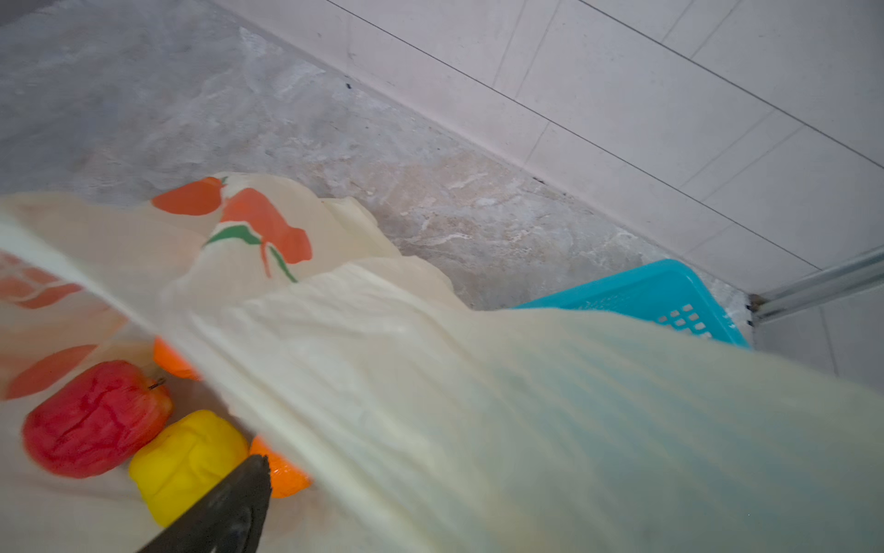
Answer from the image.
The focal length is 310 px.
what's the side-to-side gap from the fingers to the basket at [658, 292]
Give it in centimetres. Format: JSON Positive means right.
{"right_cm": 27.5}
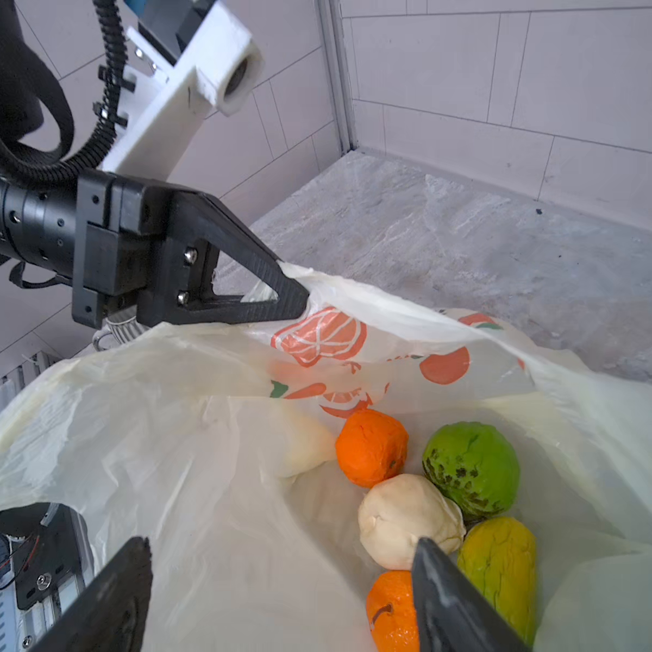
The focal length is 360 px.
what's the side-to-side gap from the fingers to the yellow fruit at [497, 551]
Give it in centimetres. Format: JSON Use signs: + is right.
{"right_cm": 15.3}
